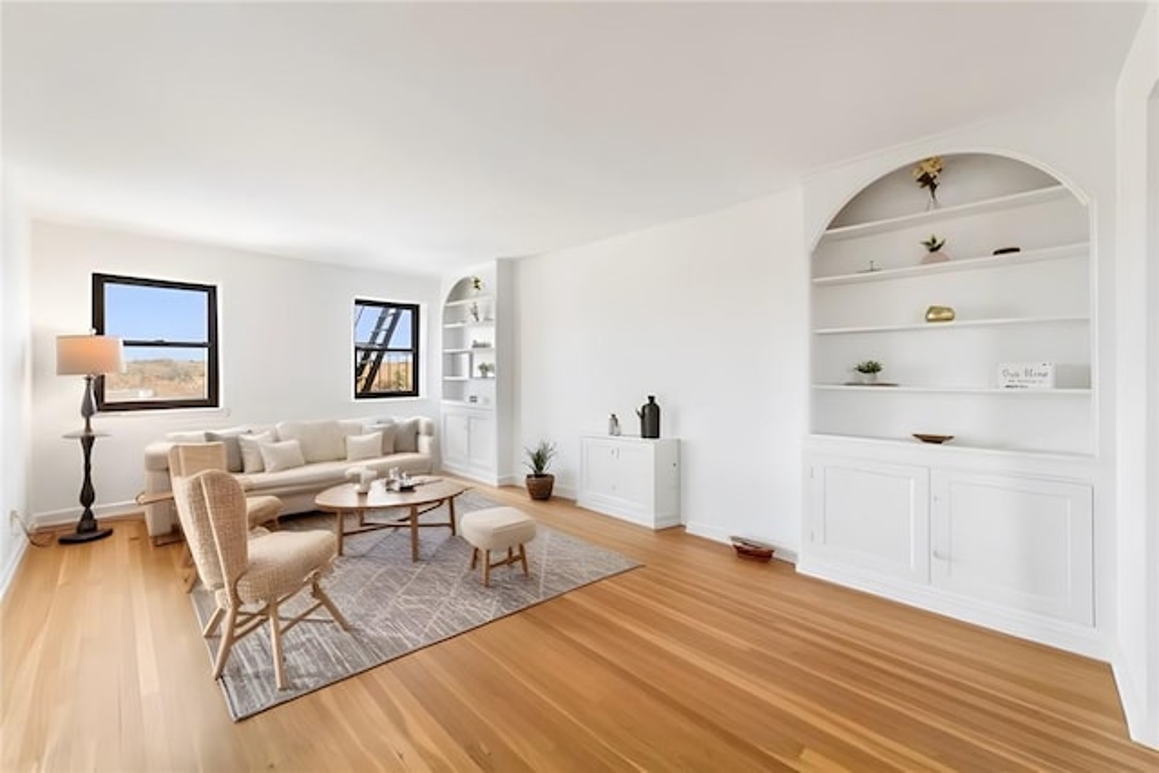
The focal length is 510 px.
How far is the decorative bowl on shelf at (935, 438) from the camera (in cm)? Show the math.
Edges: (912, 436), (953, 439)
Actual size ≈ 25.1 cm
Size in pixels = √((953 - 912)² + (439 - 436)²) = 41 px
Depth = focal length · actual size / size in pixels = 510 · 25.1 / 41 = 312.2 cm
